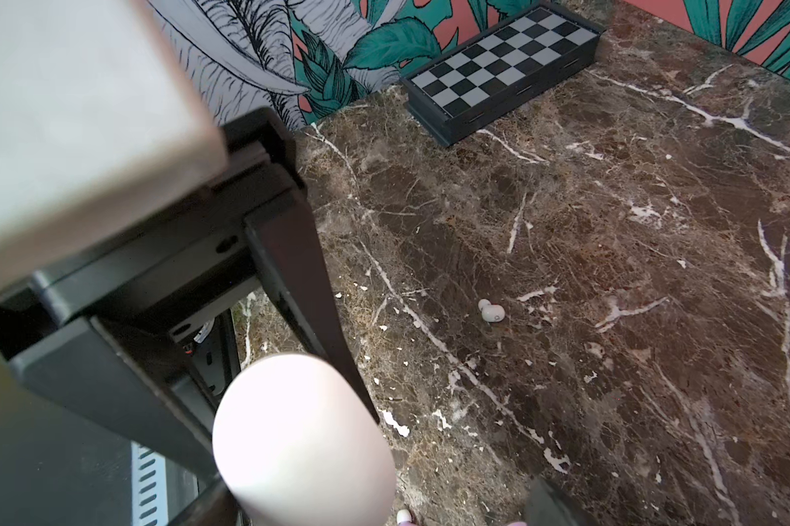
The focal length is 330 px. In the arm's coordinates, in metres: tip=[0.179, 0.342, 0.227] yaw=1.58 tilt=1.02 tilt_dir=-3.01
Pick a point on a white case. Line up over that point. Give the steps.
White case: at (305, 464)
Going straight down, the gripper lands at: (376, 499)
Error right in the picture ≈ -0.017 m
Error up in the picture ≈ 0.008 m
Picture right, in the arm's axes = (cos(yaw), sin(yaw)) = (cos(1.58), sin(1.58)) = (-0.009, 1.000)
Picture up, in the arm's axes = (-sin(yaw), cos(yaw)) = (-1.000, -0.009)
Move = error right × picture right + error up × picture up = -0.017 × (-0.009, 1.000) + 0.008 × (-1.000, -0.009) = (-0.008, -0.017) m
New position = tip + move = (0.179, 0.342) + (-0.008, -0.017) = (0.171, 0.325) m
Length of the move = √((-0.008)² + (-0.017)²) = 0.019 m
Lined up before the move (within 0.02 m)? 0.019 < 0.02, so yes
